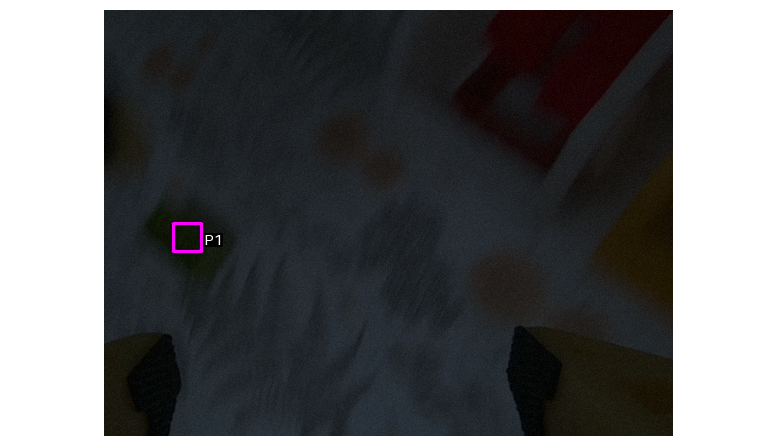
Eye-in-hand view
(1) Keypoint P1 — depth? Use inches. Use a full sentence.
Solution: The z-distance from the camera to keypoint P1 is 13.1 inches.
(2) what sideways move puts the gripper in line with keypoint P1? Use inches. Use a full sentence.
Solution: The off-center distance of keypoint P1 from the gripper centerline is 4.0 inches left.
